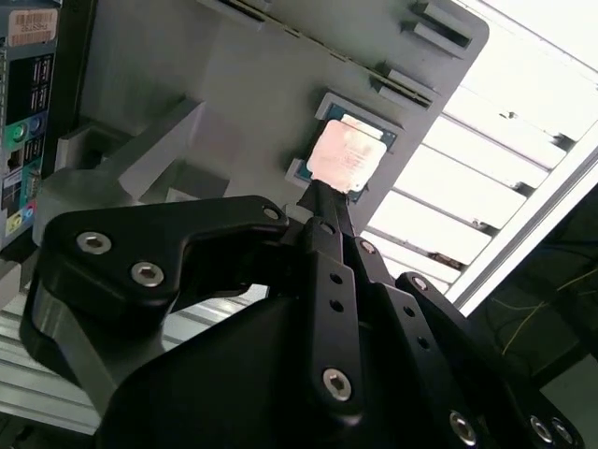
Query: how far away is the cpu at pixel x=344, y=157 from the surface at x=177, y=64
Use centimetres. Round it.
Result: roughly 12 centimetres
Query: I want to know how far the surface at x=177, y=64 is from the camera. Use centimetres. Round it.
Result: roughly 23 centimetres
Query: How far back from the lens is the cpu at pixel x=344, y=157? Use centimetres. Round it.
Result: roughly 24 centimetres
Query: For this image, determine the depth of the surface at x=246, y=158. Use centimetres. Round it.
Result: roughly 26 centimetres
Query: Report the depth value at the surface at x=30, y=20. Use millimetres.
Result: roughly 187 millimetres
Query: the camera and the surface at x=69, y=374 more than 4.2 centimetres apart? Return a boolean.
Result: true
